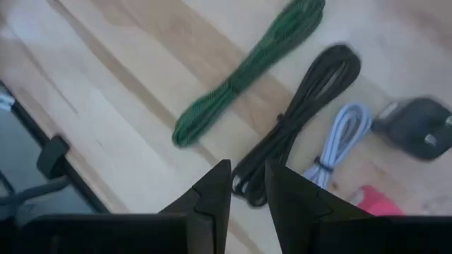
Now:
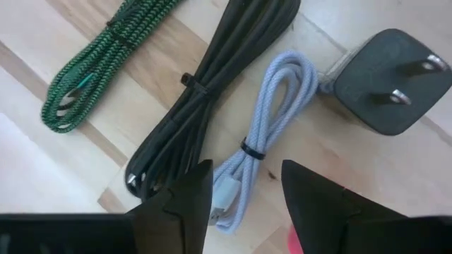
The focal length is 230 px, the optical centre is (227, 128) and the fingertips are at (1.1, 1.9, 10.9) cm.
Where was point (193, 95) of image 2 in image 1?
[284, 128]
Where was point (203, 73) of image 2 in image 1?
[291, 114]
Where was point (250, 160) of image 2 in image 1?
[323, 172]
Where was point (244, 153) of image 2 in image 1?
[319, 167]
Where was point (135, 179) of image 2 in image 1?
[238, 183]
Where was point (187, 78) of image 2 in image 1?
[281, 117]
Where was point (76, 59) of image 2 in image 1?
[202, 101]
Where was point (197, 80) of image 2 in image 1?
[286, 118]
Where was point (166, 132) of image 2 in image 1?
[263, 151]
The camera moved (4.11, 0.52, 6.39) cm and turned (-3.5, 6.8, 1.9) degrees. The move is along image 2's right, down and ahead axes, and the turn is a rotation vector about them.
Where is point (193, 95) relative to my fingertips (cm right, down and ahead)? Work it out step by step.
Match in image 1: (284, 128)
Lens distortion: small
With the camera's turn undone = (284, 128) rotated by (3.5, -6.8, -1.9) degrees = (256, 113)
Disparity in x = 256 - 193 = 63 px
Pixels from centre = 256 - 227 = 29 px
Depth = (focal length * move right - pixels from centre * move ahead) / disparity = (230 * 4.11 - 29 * 6.39) / 63 = (945.3 - 185.31) / 63 = 759.99 / 63 = 12.1 cm
Right of the camera = (x - centre x) * depth / focal length = (193 - 227) * 12.1 / 230 = -1.8 cm
Down from the camera = (y - centre y) * depth / focal length = (95 - 128) * 12.1 / 230 = -1.7 cm
From the fingertips = (right, down, depth) - fingertips = (-1.8, -1.7, 12.1) - (1.1, 1.9, 10.9) = (-2.9, -3.6, 1.2) cm
Between the fingers? no
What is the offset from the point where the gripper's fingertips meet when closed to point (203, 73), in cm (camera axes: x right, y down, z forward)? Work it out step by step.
Match in image 1: (291, 114)
Lens distortion: small
With the camera's turn undone = (291, 114) rotated by (3.5, -6.8, -1.9) degrees = (262, 99)
Disparity in x = 262 - 203 = 59 px
Pixels from centre = 262 - 227 = 35 px
Depth = (focal length * move right - pixels from centre * move ahead) / disparity = (230 * 4.11 - 35 * 6.39) / 59 = (945.3 - 223.65) / 59 = 721.65 / 59 = 12.2 cm
Right of the camera = (x - centre x) * depth / focal length = (203 - 227) * 12.2 / 230 = -1.3 cm
Down from the camera = (y - centre y) * depth / focal length = (73 - 128) * 12.2 / 230 = -2.9 cm
From the fingertips = (right, down, depth) - fingertips = (-1.3, -2.9, 12.2) - (1.1, 1.9, 10.9) = (-2.4, -4.8, 1.3) cm
Between the fingers? no
